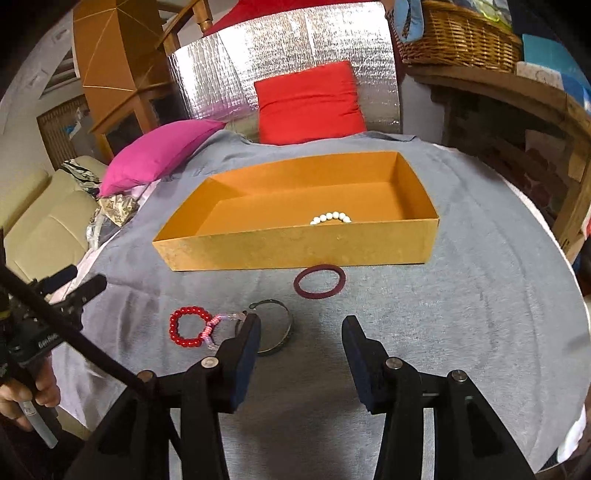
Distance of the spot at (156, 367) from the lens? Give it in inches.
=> 8 in
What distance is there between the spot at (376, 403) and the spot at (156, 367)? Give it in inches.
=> 10 in
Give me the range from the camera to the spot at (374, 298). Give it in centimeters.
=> 22 cm
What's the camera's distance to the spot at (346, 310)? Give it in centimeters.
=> 22 cm
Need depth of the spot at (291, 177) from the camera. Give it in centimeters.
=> 39 cm
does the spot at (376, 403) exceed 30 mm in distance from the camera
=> Yes
